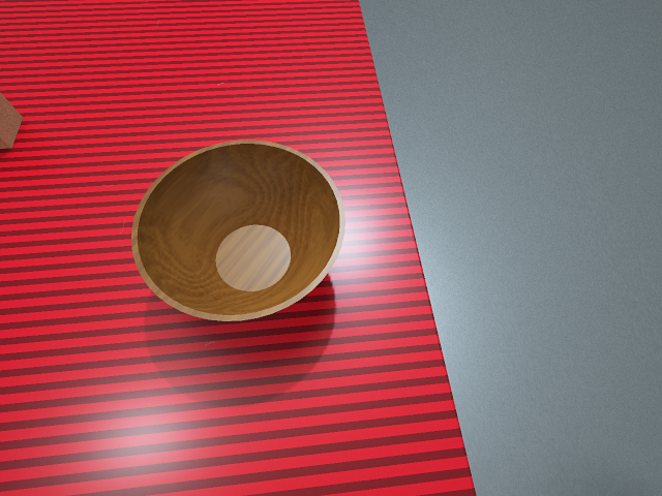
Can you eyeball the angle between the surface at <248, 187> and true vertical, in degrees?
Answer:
36
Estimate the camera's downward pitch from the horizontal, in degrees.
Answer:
62
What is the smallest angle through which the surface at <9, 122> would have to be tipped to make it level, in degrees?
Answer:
90
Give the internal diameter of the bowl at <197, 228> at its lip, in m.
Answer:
0.13
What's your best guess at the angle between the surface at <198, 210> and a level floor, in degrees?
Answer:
54
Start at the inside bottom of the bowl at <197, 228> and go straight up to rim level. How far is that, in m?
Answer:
0.05
